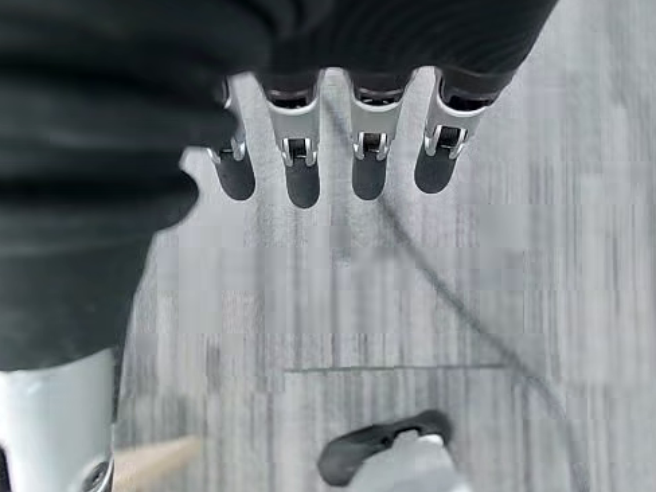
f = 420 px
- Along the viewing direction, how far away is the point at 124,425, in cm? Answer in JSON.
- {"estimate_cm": 57.0}
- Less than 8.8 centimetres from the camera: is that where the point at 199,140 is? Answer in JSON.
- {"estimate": true}
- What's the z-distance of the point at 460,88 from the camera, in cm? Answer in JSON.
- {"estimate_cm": 12.0}
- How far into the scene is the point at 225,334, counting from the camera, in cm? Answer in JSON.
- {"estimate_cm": 59.1}
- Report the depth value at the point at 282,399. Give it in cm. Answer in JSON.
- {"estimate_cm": 57.5}
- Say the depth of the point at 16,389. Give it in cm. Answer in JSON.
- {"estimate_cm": 5.6}
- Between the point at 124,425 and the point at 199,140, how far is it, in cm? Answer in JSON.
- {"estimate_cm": 63.6}
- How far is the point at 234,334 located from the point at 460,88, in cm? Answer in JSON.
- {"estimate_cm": 52.7}
